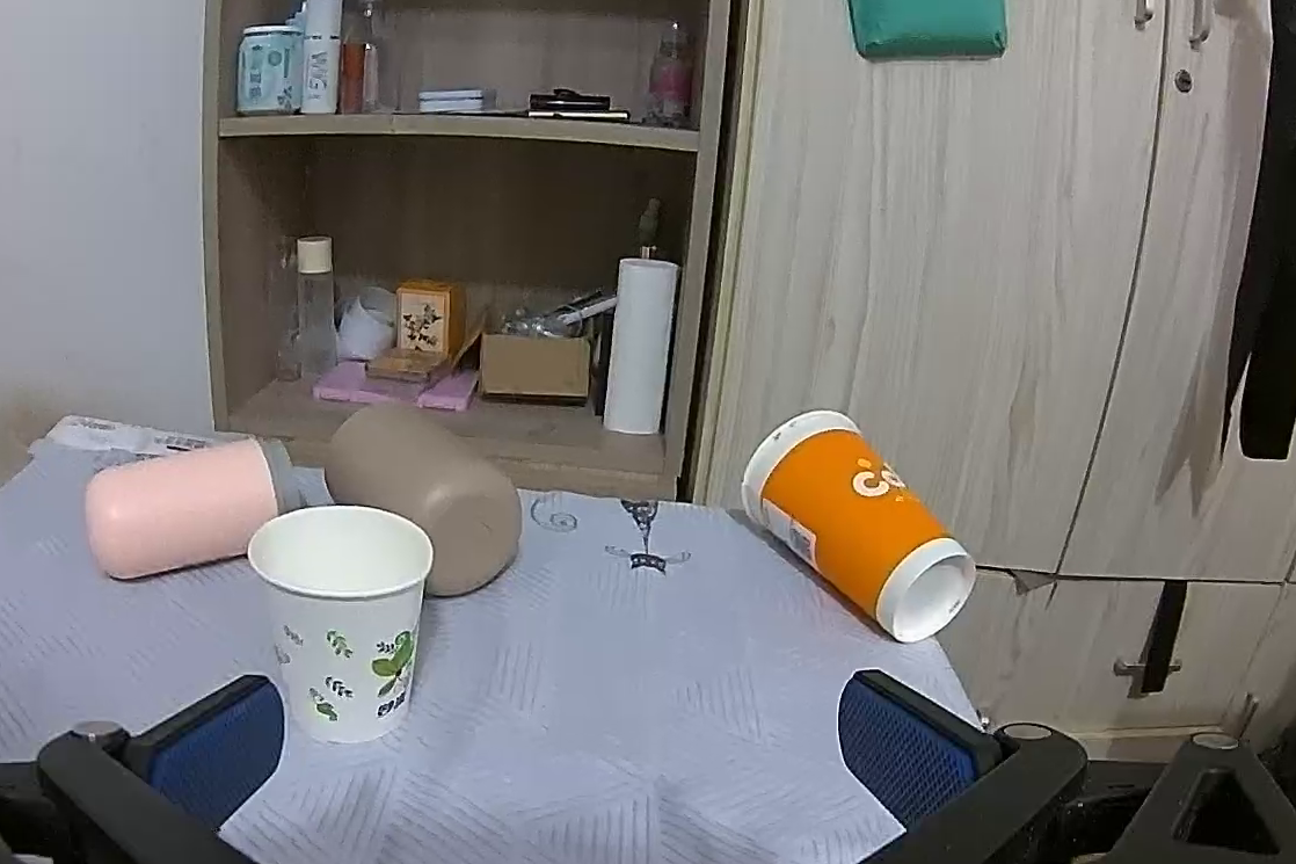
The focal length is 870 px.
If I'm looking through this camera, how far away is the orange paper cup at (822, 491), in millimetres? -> 468 mm
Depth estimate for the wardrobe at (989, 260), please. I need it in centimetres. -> 66.2 cm
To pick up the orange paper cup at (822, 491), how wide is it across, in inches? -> 2.7 in
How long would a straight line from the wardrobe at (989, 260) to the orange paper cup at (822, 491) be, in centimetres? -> 35.6 cm
